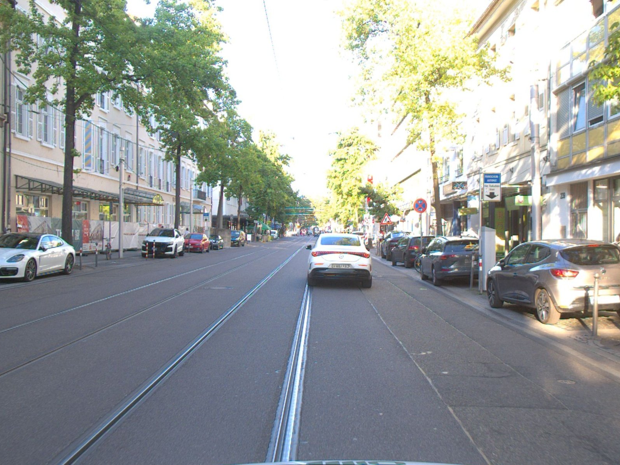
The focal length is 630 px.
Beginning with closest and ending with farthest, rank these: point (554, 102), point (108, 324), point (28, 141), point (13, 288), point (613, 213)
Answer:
point (108, 324)
point (13, 288)
point (613, 213)
point (554, 102)
point (28, 141)

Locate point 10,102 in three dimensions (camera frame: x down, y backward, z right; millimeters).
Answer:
(-5689, -28940, -13717)

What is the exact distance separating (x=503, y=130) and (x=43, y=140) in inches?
915

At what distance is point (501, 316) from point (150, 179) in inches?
1780

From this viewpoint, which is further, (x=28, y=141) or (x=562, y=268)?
(x=28, y=141)

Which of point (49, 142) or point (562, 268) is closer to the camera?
point (562, 268)

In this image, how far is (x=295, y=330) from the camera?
9873 millimetres

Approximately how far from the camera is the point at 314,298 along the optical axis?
14.5 meters

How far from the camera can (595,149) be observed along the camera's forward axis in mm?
19688

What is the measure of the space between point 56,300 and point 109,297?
4.06ft

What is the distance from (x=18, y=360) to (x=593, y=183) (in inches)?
711

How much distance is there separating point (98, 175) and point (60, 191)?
9661 mm

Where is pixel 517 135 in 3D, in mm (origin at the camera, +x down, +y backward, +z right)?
(-4118, -27592, 9224)

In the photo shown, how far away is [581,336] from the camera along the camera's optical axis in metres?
9.39

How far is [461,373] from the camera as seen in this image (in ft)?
23.1

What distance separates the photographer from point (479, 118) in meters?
34.2

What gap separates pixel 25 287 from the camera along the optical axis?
1830 cm

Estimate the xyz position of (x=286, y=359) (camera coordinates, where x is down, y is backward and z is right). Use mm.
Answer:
(1462, -7596, -281)

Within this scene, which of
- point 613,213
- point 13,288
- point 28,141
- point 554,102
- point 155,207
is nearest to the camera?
point 13,288

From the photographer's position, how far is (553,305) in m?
10.8

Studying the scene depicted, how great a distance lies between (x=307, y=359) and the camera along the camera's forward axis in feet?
25.0

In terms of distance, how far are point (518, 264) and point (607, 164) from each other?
778 centimetres
